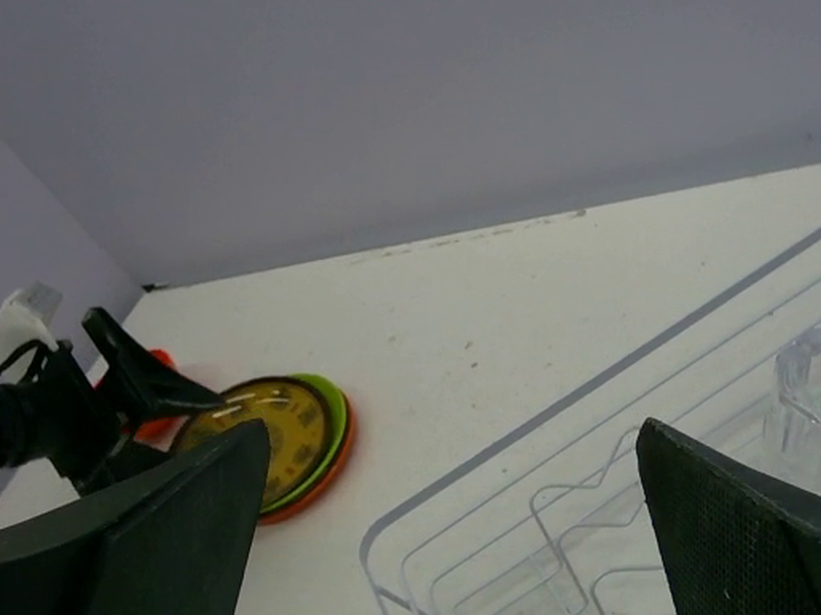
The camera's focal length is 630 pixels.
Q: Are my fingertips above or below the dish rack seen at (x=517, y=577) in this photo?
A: above
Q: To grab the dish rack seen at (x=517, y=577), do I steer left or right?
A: right
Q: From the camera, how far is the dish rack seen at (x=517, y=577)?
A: 16.5 inches
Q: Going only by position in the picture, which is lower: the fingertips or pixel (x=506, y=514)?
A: pixel (x=506, y=514)
